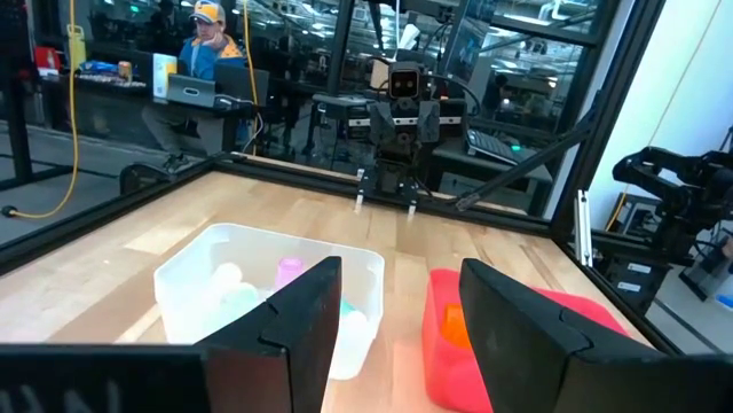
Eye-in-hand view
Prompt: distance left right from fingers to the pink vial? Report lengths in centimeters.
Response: left 9.4 centimetres

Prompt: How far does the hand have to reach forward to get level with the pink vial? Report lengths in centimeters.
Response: roughly 25.3 centimetres

